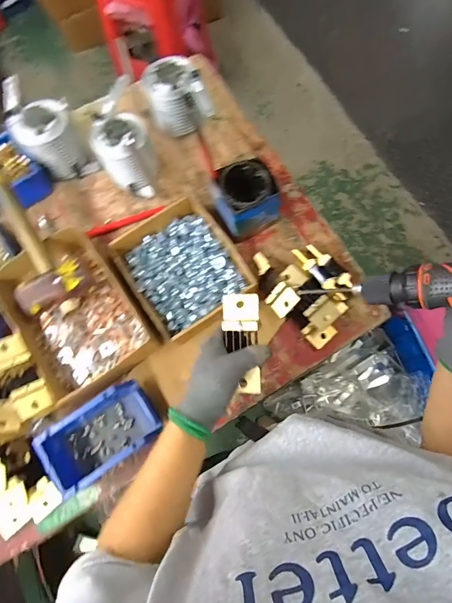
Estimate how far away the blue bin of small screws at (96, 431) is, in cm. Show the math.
Opposite edges: (45, 473), (150, 403)
Real span ~ 19.7 cm
Span in pixels = sqrt((150 - 45)**2 + (473 - 403)**2) = 126 px
Focal length ~ 360 px
Distance from the camera = focal length * real span / span in pixels = 360 * 19.7 / 126 = 56.3 cm
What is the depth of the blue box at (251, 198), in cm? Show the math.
Opposite edges: (230, 164), (263, 229)
Real span ~ 13.3 cm
Span in pixels = sqrt((263 - 230)**2 + (229 - 164)**2) = 73 px
Distance from the camera = focal length * real span / span in pixels = 360 * 13.3 / 73 = 65.6 cm
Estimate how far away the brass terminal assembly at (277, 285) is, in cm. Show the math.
Opposite edges: (253, 256), (299, 303)
Real span ~ 11.6 cm
Span in pixels = sqrt((299 - 253)**2 + (303 - 256)**2) = 66 px
Distance from the camera = focal length * real span / span in pixels = 360 * 11.6 / 66 = 63.3 cm
